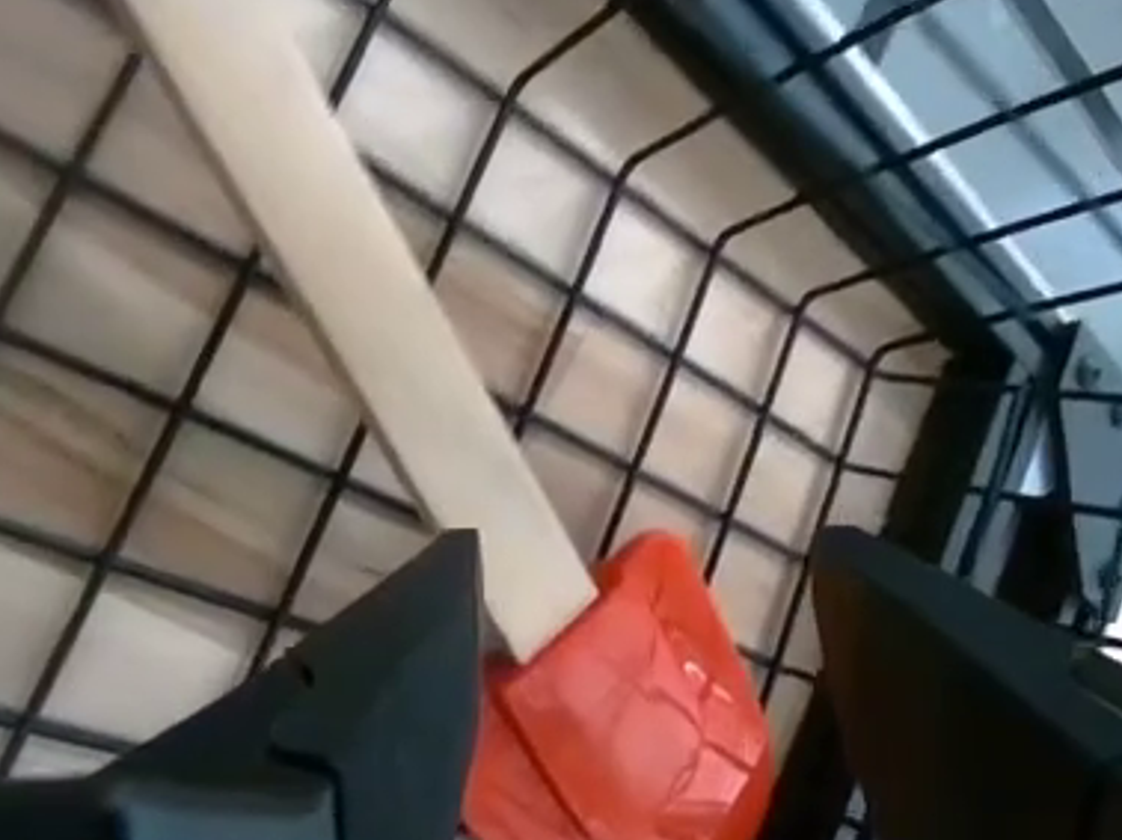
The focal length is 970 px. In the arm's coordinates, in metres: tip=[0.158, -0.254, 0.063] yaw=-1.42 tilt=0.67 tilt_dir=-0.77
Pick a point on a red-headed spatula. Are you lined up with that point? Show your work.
Red-headed spatula: at (615, 696)
Spot straight below the gripper: (455, 515)
Error right in the picture ≈ 0.033 m
Error up in the picture ≈ -0.034 m
Picture right, in the arm's axes = (cos(yaw), sin(yaw)) = (cos(-1.42), sin(-1.42)) = (0.150, -0.989)
Picture up, in the arm's axes = (-sin(yaw), cos(yaw)) = (0.989, 0.150)
Move = error right * picture right + error up * picture up = 0.033 * (0.150, -0.989) + (-0.034) * (0.989, 0.150) = (-0.029, -0.038) m
Target = tip + move = (0.158, -0.254) + (-0.029, -0.038) = (0.129, -0.292) m
Distance to move = sqrt((-0.029)^2 + (-0.038)^2) = 0.048 m
Lined up (within 0.02 m)? 0.048 >= 0.02, so no
